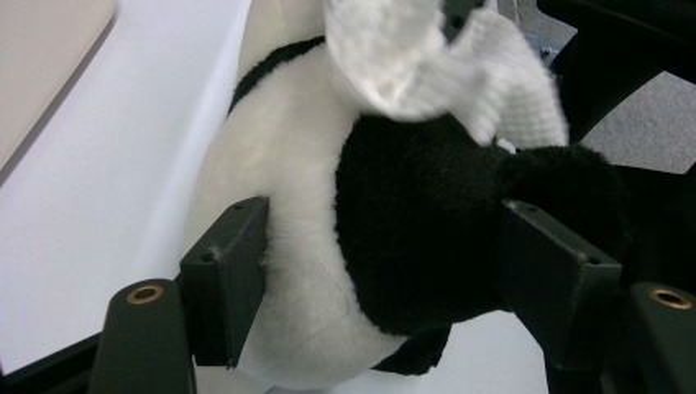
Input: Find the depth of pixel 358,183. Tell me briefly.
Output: The camera is separated from pixel 358,183 by 11.9 centimetres.
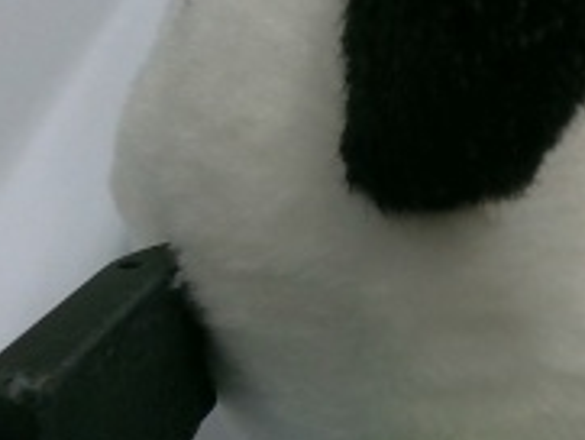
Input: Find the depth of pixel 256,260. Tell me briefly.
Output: The camera is separated from pixel 256,260 by 8.6 centimetres.
